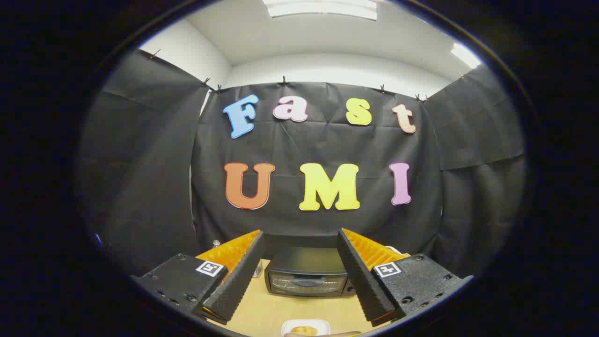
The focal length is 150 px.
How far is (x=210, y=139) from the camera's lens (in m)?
0.89

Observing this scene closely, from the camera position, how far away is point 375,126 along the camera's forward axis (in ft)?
3.15

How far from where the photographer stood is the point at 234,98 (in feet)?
3.30

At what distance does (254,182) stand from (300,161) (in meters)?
0.30

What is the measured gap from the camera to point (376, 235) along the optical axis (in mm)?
779

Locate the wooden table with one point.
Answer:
(266, 313)

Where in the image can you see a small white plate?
(321,326)

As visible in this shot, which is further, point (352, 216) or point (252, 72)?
point (252, 72)

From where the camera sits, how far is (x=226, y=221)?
77.7 centimetres

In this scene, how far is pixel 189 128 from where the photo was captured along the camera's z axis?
77.0 cm

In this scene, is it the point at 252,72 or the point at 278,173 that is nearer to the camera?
the point at 278,173

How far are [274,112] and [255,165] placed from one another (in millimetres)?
462

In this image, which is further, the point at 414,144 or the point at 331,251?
the point at 414,144

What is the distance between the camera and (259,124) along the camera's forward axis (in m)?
0.96

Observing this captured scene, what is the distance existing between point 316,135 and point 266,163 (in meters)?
0.37

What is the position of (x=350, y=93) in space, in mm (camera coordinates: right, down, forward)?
(377, -747, 1029)

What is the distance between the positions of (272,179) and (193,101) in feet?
2.90

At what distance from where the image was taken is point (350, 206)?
2.697ft

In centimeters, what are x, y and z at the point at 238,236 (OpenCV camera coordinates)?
(-37.1, 40.5, 75.8)

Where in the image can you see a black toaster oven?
[306,274]
